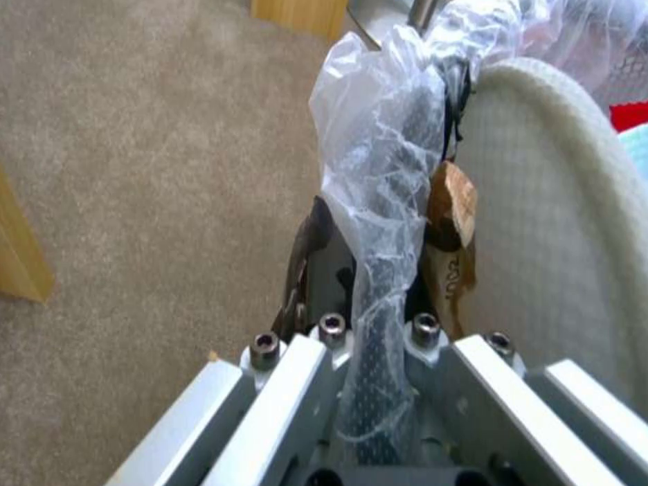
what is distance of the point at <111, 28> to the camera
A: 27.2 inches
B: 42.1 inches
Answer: A
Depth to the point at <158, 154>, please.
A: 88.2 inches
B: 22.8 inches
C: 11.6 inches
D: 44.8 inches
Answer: B
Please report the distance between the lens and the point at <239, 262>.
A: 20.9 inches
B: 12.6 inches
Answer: A
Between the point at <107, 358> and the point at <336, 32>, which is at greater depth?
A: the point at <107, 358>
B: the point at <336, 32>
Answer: B
